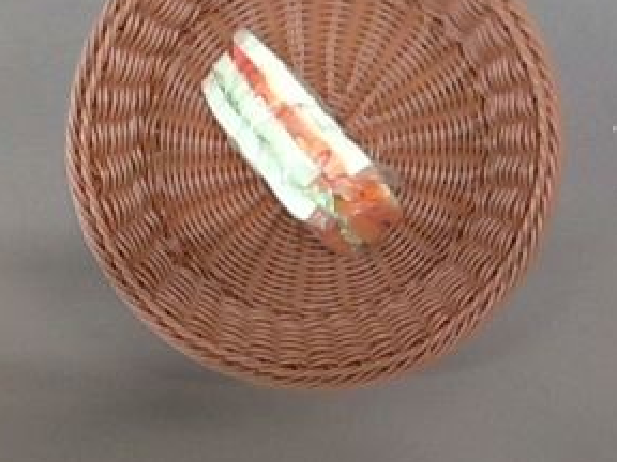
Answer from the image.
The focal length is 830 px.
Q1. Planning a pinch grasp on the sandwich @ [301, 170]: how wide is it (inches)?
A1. around 1.9 in

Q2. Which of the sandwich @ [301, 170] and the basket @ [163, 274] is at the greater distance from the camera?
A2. the basket

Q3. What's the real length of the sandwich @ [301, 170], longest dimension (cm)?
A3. around 14.7 cm

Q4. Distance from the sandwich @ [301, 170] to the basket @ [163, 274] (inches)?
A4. around 6.0 in

